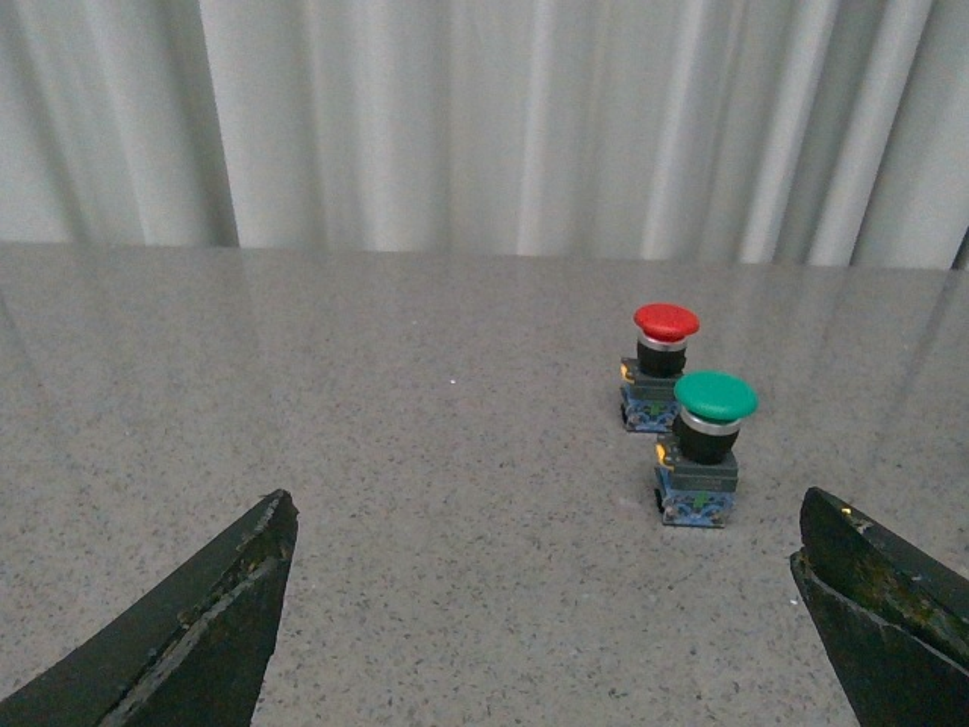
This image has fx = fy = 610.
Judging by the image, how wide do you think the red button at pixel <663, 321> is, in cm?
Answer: about 3.6cm
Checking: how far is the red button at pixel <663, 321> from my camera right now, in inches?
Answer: about 13.9in
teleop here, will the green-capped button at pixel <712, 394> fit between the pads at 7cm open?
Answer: yes
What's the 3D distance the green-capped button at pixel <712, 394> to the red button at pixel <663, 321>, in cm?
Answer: about 9.0cm
